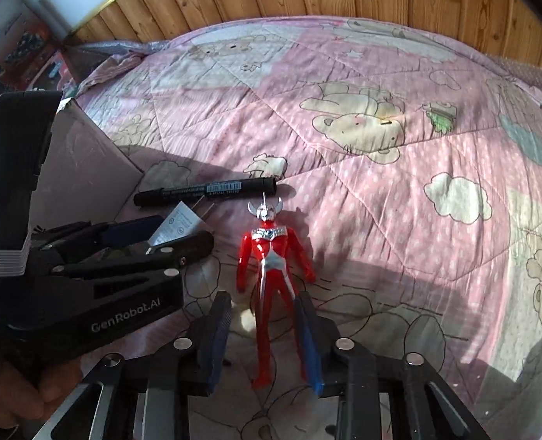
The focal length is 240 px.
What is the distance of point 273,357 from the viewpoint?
12.7 cm

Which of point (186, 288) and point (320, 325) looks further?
point (186, 288)

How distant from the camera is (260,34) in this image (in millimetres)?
337

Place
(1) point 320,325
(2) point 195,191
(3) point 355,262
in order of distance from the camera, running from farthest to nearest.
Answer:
1. (2) point 195,191
2. (3) point 355,262
3. (1) point 320,325

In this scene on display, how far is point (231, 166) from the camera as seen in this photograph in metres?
0.20

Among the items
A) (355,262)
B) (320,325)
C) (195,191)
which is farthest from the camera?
(195,191)

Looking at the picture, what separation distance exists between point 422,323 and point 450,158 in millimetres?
139

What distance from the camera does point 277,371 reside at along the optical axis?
12.3 centimetres

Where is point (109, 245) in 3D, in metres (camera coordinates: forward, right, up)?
(0.149, -0.120, -0.017)

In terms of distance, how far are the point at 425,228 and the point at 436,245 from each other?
0.01 metres

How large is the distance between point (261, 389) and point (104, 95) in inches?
25.29

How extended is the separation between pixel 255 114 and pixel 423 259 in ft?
0.65

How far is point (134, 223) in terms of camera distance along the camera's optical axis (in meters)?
0.17

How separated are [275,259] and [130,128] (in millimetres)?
303

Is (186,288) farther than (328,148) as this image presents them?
No

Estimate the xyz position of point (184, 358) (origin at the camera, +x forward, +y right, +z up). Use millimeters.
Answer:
(66, -28, -46)

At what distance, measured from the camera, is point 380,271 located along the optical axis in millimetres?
138

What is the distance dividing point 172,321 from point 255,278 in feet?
0.23

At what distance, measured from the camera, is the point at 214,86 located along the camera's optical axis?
0.909 feet

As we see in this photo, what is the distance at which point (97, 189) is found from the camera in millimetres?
181

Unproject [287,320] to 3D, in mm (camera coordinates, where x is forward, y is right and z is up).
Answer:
(136, 11, -61)

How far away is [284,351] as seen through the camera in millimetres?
128

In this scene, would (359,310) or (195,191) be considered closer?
(359,310)
